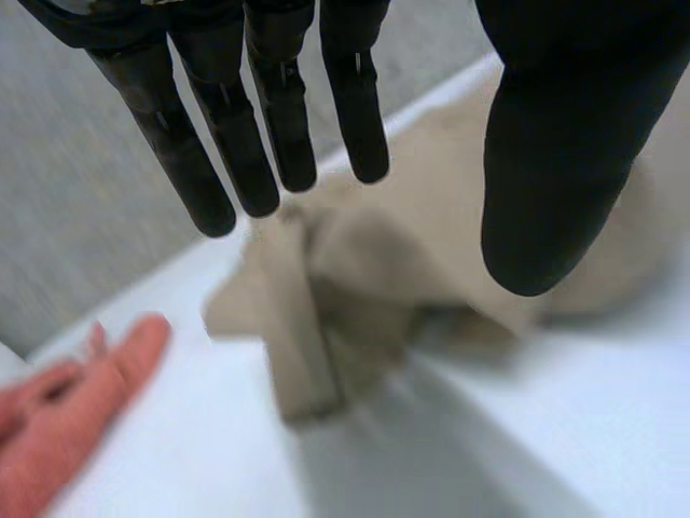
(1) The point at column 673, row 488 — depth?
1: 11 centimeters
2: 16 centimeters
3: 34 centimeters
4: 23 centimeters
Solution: 2
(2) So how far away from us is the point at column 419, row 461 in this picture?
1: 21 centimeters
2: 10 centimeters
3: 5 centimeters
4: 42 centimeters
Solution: 1
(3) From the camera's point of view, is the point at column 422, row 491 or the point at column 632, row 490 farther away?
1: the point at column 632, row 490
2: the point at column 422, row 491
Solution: 2
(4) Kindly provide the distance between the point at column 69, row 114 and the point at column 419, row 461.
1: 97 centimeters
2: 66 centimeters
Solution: 2
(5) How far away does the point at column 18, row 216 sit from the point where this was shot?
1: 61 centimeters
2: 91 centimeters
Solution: 1
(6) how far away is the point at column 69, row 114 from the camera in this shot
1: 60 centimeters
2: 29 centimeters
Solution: 1
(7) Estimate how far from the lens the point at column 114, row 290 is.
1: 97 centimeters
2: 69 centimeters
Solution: 2
